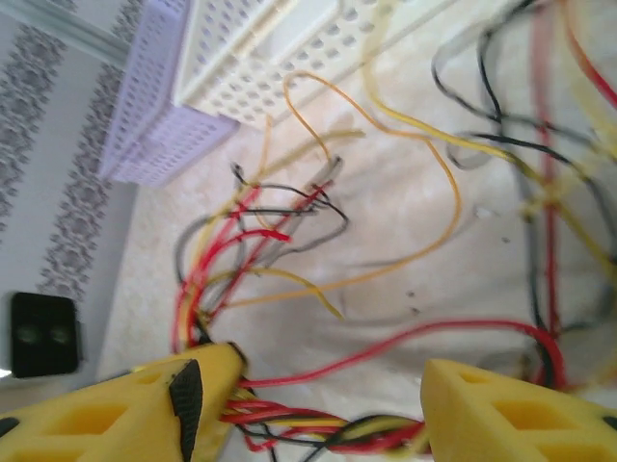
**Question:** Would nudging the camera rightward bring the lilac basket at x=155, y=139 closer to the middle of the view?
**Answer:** no

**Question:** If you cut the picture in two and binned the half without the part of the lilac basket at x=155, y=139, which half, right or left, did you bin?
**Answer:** right

